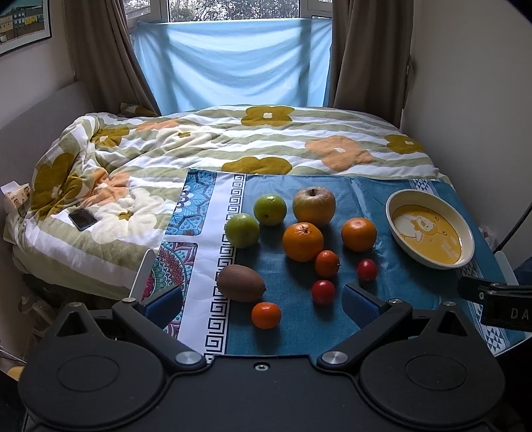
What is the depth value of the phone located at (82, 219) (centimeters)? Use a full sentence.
The z-distance from the camera to the phone located at (82, 219) is 72.9cm.
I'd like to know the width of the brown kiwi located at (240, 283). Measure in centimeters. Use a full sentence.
The real-world width of the brown kiwi located at (240, 283) is close to 6.4cm.
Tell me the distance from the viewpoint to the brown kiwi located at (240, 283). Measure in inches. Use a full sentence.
The estimated depth of the brown kiwi located at (240, 283) from the camera is 12.4in.
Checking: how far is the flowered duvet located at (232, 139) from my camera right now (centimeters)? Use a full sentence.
Along the camera's viewing axis, the flowered duvet located at (232, 139) is 109.2cm out.
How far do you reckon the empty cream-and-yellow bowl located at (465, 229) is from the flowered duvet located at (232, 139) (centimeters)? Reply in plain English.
Straight-line distance, the empty cream-and-yellow bowl located at (465, 229) to the flowered duvet located at (232, 139): 99.3cm.
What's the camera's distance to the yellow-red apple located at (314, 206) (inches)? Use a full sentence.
Along the camera's viewing axis, the yellow-red apple located at (314, 206) is 15.3in out.
